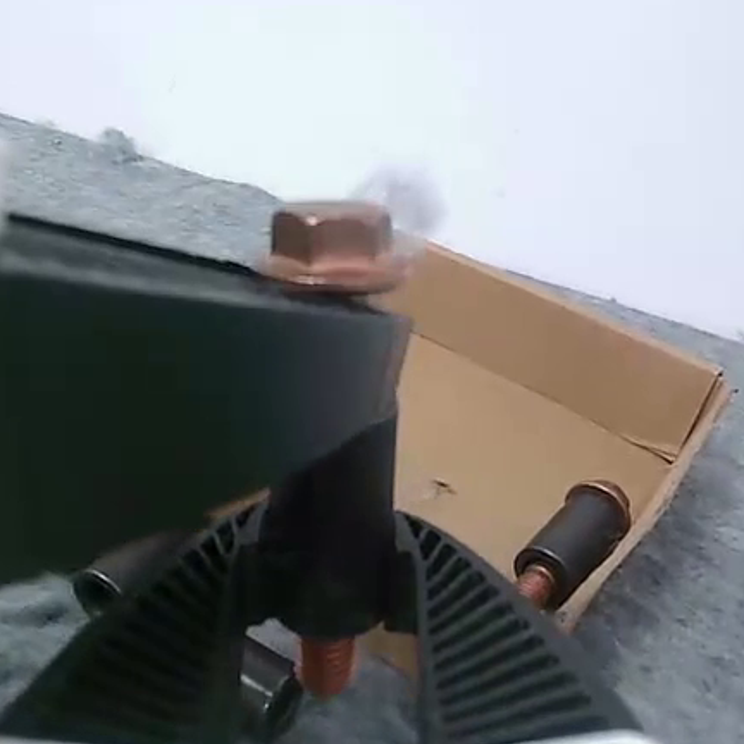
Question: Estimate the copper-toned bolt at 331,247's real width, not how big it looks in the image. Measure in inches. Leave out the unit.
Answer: 0.5

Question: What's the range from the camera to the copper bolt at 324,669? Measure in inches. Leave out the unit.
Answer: 4.8

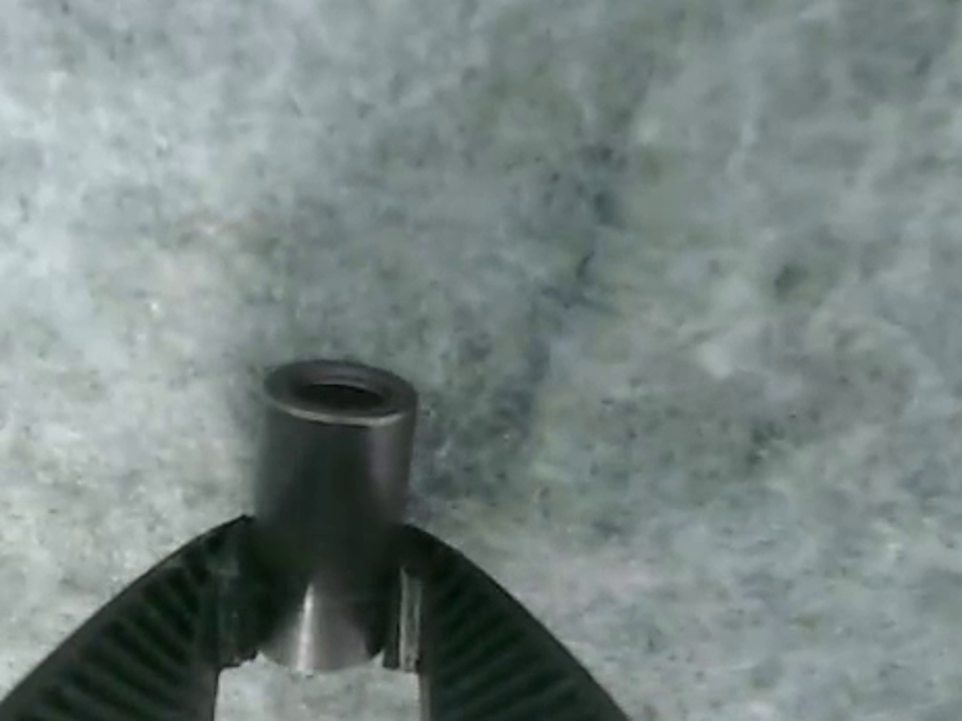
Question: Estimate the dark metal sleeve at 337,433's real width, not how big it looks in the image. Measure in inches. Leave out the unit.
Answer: 0.7

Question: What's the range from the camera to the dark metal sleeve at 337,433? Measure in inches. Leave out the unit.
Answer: 4.1

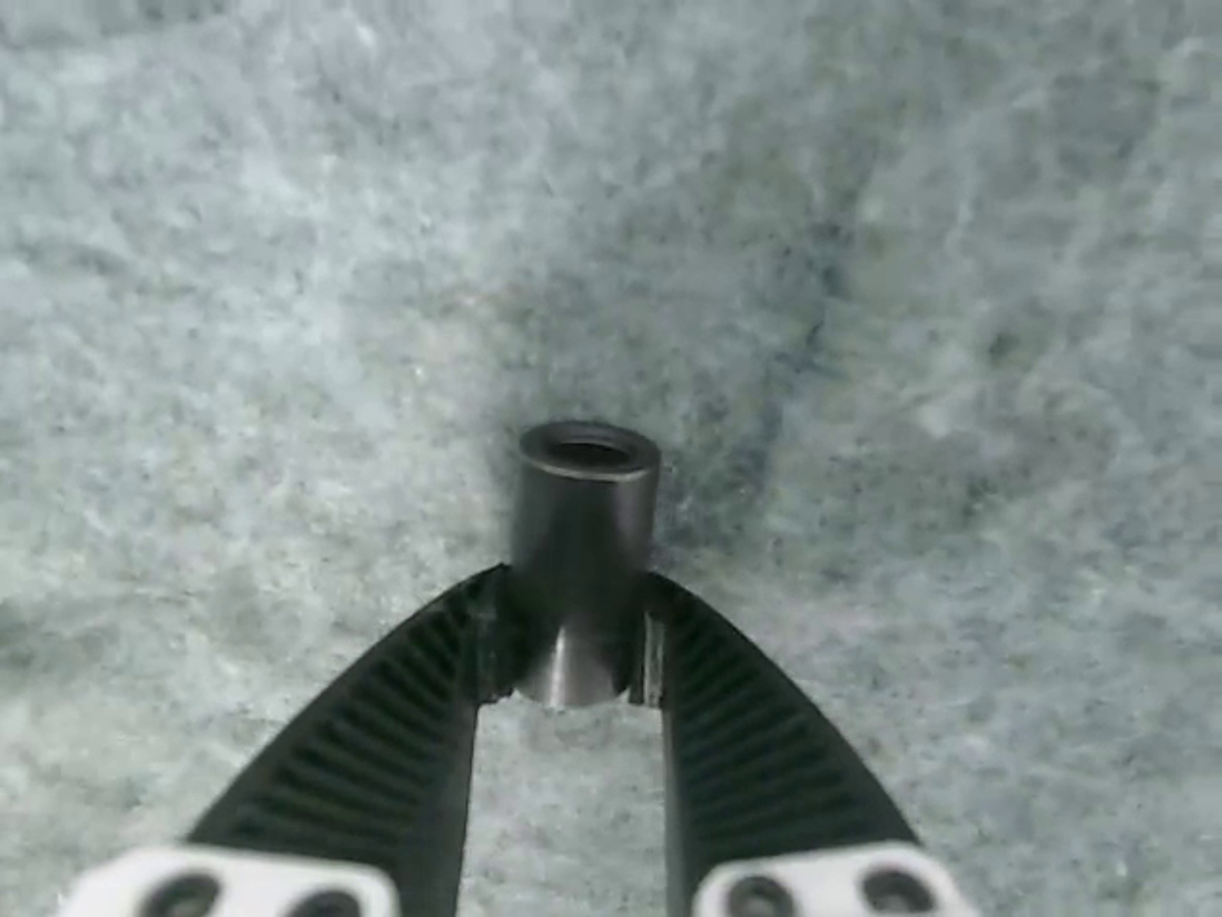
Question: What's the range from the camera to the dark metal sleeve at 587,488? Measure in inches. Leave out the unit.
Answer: 4.0

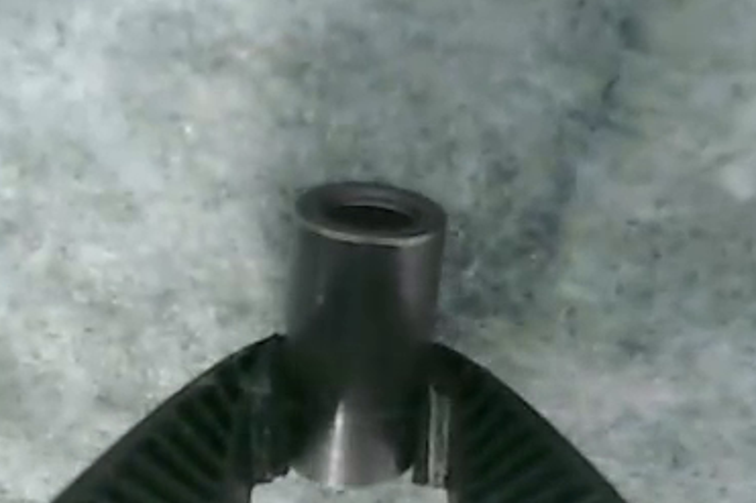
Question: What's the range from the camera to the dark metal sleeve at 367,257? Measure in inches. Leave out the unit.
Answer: 4.1

